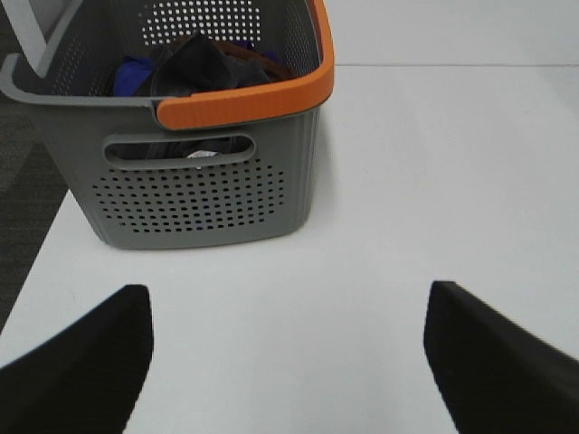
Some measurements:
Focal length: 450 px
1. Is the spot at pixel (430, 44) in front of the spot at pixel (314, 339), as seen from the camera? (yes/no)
no
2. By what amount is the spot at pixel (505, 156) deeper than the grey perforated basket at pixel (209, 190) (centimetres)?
17.3 centimeters
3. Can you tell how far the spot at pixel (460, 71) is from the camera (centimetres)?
71.8 centimeters
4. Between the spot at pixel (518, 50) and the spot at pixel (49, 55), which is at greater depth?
the spot at pixel (518, 50)
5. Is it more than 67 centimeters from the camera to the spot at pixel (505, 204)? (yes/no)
no
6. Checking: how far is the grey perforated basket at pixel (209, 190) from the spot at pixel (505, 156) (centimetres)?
39.3 centimeters
